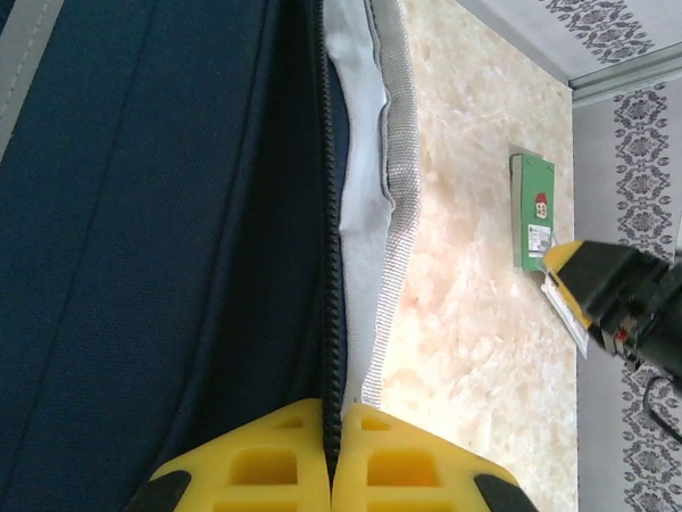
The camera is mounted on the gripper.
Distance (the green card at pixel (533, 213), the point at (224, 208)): 21.7 in.
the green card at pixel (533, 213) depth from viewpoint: 22.9 in.
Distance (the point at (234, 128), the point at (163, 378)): 2.4 in.
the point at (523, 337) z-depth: 22.6 in.
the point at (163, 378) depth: 3.9 in.
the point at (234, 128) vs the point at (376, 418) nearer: The point at (376, 418).
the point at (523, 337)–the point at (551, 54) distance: 16.8 in.
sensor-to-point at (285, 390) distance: 3.8 in.
